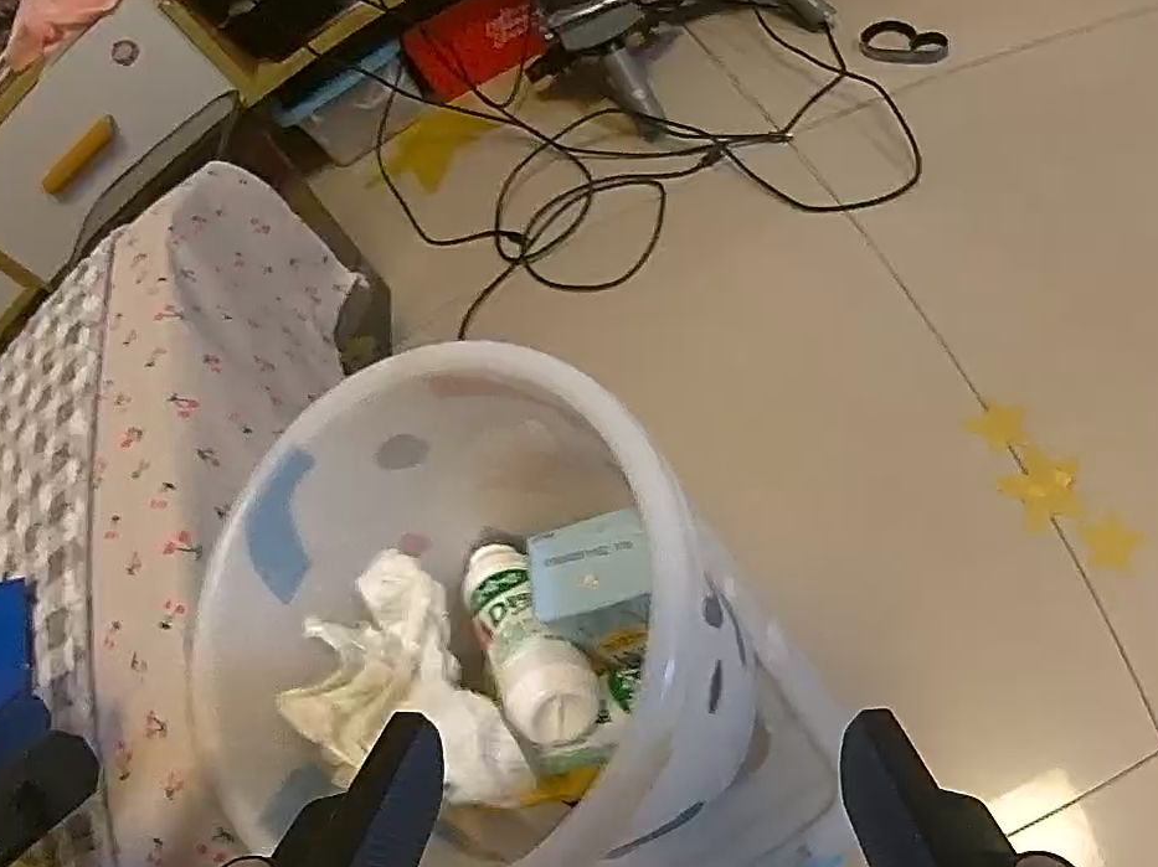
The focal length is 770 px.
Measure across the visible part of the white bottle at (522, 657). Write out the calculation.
Physical size: about 3.1 cm
Edge pixels: (491, 673), (561, 638)
Size in the image = sqrt((561 - 491)^2 + (673 - 638)^2) = 78 px
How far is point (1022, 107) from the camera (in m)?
0.563
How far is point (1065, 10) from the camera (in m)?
0.587
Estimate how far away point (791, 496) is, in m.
0.520
